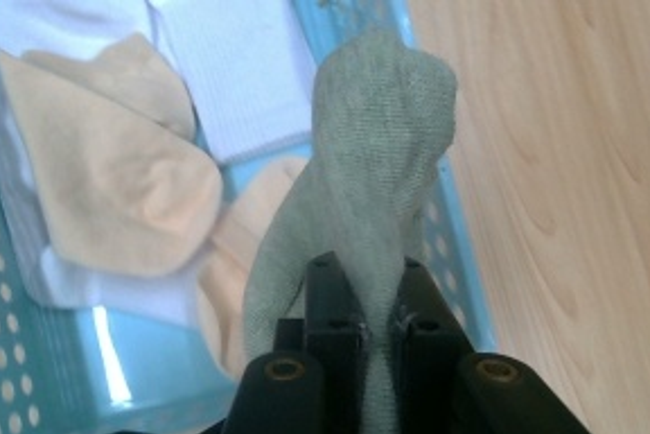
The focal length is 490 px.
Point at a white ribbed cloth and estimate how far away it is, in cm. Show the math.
Pixel: (244, 64)
Endpoints: (188, 85), (304, 39)
Apparent span = √((304 − 188)² + (85 − 39)²) = 125 px
Physical span ≈ 6.8 cm
Depth = focal length × physical span / apparent span = 490 × 6.8 / 125 = 26.7 cm
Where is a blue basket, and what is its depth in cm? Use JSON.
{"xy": [37, 378], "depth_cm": 24.0}
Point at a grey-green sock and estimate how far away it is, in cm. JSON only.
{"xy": [384, 87], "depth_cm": 9.3}
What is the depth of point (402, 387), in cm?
8.0
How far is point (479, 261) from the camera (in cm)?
27.8
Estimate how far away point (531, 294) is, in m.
0.280
